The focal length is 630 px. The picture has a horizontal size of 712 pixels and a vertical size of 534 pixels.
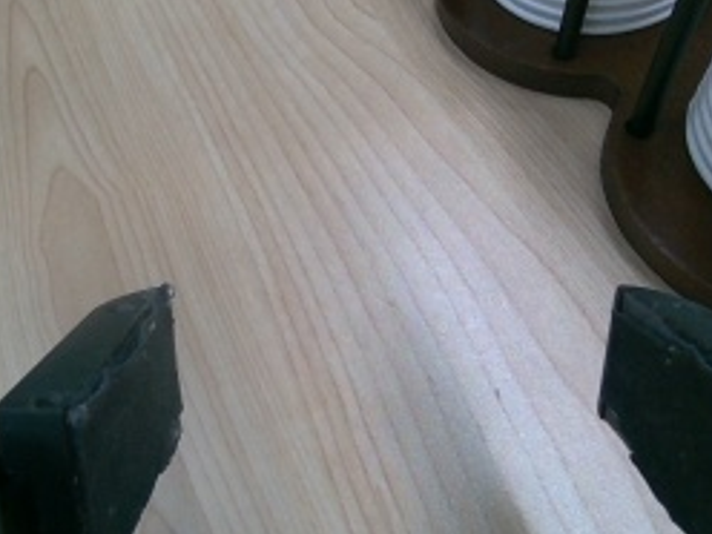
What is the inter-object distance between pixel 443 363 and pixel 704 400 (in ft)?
0.318

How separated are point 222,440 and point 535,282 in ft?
0.319

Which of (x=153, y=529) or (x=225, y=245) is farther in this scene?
(x=225, y=245)

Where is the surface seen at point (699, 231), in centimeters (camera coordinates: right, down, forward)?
(9.2, -0.9, 16.9)

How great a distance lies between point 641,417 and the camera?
0.290 ft

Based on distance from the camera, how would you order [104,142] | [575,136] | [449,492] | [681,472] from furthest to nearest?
[104,142] → [575,136] → [449,492] → [681,472]

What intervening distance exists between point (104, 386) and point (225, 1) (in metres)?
0.225

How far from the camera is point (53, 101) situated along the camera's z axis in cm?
24.0

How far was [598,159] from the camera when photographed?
19.8cm

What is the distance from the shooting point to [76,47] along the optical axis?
0.254 m

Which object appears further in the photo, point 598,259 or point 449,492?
point 598,259

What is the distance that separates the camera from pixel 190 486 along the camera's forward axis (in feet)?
0.522

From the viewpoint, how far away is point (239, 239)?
0.646ft

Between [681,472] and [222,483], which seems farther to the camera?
[222,483]

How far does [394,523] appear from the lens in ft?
0.490

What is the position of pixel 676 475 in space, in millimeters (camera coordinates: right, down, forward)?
(42, 27, 81)

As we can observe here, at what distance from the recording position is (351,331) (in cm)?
17.7

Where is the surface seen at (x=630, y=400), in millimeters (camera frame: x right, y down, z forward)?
(40, 20, 91)

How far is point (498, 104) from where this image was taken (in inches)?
8.41

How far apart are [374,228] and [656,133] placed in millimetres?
87

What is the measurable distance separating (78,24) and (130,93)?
53mm

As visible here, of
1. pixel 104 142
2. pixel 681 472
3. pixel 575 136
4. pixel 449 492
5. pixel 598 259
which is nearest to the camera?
pixel 681 472

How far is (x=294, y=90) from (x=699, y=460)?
187 millimetres
